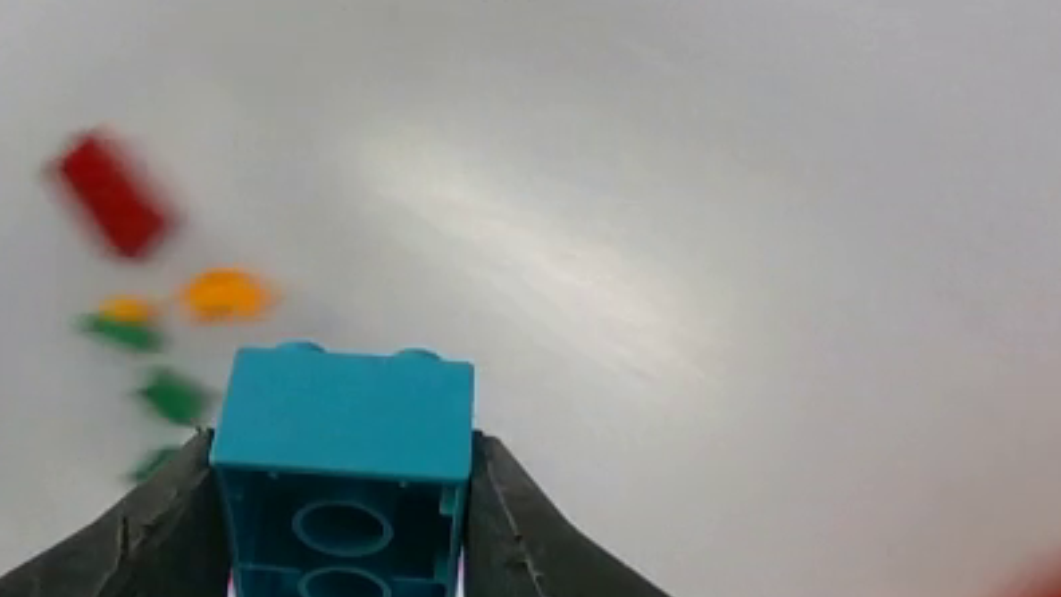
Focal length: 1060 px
Which side of the teal brick at [341, 520] do I nudge, left or right, so it ends up farther from the middle of the image? right
Turned upside down by a half turn, would the image show the teal brick at [341, 520] in its left half? no
Taking image rows numbered from the top, is the row of the teal brick at [341, 520] minus the row of the red brick at [113, 194] negative or positive? positive
